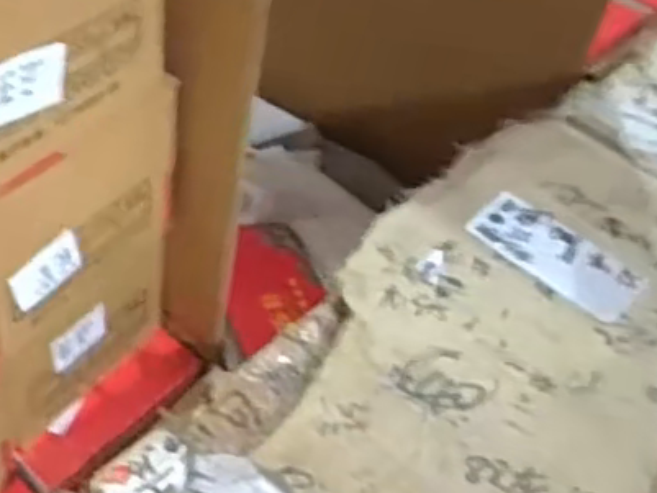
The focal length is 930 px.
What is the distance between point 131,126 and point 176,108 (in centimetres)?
3.0

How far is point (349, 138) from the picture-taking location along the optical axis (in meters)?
1.12

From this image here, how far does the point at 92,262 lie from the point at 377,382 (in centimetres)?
18.4

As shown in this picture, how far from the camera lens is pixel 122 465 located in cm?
50.2

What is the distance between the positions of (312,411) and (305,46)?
0.67m

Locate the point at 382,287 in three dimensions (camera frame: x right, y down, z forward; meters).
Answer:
(0.029, 0.024, 0.610)

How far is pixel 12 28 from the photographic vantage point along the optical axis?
1.128ft

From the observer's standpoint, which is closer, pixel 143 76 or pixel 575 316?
pixel 143 76

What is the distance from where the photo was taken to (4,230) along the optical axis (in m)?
0.40

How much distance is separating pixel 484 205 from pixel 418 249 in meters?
0.07

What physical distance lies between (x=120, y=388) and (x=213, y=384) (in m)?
0.09

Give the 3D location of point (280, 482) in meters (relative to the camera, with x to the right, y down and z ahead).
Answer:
(-0.029, 0.124, 0.520)

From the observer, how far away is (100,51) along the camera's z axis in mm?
399

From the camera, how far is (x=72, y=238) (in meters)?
0.45

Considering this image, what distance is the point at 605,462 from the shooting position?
563 millimetres

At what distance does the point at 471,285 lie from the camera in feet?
2.09

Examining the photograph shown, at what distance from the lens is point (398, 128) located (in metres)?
1.06

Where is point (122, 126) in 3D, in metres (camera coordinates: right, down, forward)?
(-0.100, -0.058, 0.443)

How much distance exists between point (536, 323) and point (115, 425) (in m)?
0.27
